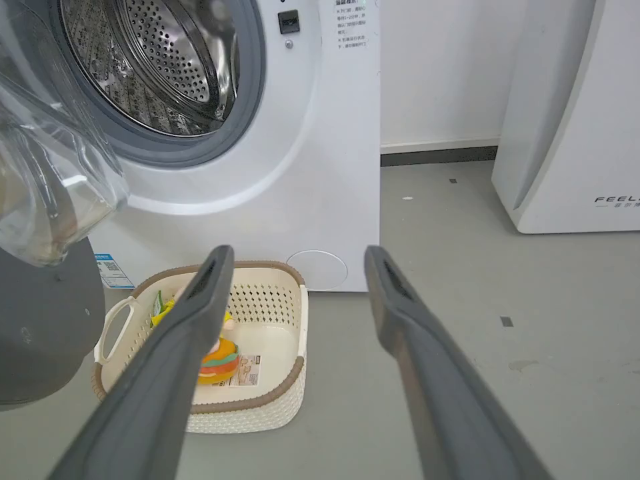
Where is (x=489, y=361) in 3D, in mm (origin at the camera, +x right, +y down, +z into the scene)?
(269, 192, 543)

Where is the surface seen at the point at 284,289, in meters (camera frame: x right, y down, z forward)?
(-0.062, 0.083, 0.559)

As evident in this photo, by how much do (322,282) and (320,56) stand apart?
14.91 inches

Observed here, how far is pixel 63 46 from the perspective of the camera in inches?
17.07

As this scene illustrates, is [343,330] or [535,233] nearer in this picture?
[343,330]

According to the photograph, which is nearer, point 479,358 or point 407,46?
point 479,358

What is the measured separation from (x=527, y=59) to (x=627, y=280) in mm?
442

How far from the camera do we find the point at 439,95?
33.86 inches

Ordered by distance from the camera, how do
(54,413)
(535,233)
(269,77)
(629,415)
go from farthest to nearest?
1. (535,233)
2. (54,413)
3. (629,415)
4. (269,77)

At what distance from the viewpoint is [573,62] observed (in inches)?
20.24

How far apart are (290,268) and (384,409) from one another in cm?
25.4

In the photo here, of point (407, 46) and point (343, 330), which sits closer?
point (343, 330)

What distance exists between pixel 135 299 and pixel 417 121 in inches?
31.96

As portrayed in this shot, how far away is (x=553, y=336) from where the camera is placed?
0.562 meters

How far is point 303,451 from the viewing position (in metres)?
0.467

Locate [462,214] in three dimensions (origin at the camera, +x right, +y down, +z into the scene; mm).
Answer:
(338, -63, 814)

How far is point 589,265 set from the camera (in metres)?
0.657

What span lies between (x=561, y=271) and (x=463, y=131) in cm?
44.7

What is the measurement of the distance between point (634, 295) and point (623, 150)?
25.2 centimetres

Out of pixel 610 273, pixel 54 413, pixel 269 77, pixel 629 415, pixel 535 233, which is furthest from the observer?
pixel 535 233

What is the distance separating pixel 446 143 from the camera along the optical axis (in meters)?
0.946

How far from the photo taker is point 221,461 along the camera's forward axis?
463 mm

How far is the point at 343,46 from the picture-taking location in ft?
1.154
